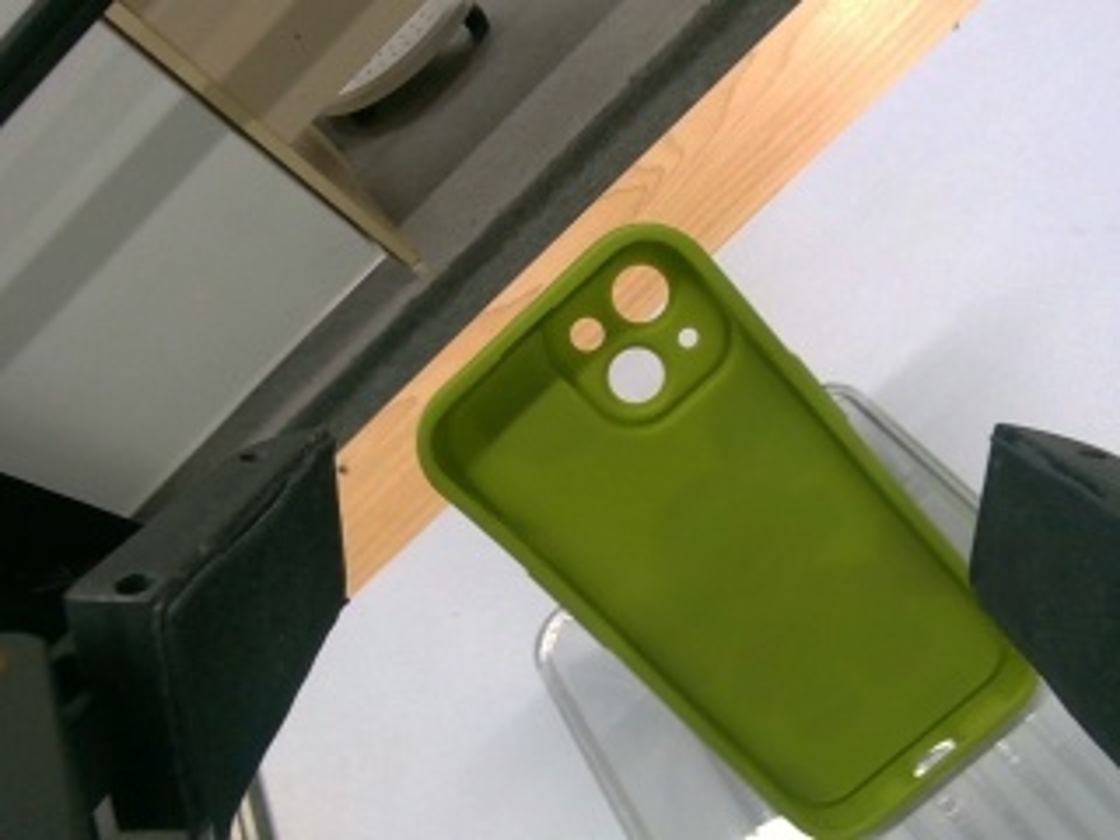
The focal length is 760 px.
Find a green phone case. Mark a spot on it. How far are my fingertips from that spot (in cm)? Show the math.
Where the fingertips would meet: pixel (640, 469), depth: about 11.4 cm
Green phone case: pixel (694, 509), depth: about 17.6 cm
Forward = object depth - fingertip depth = 17.6 - 11.4 = 6.2 cm
Right of the fingertips: about 1.8 cm
Down from the fingertips: about 1.3 cm
Distance = sqrt(forward^2 + right^2 + down^2) = sqrt(6.2^2 + 1.8^2 + 1.3^2) = 6.6 cm
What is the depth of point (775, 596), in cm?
18.2
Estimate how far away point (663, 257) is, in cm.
16.1
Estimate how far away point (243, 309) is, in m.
1.30
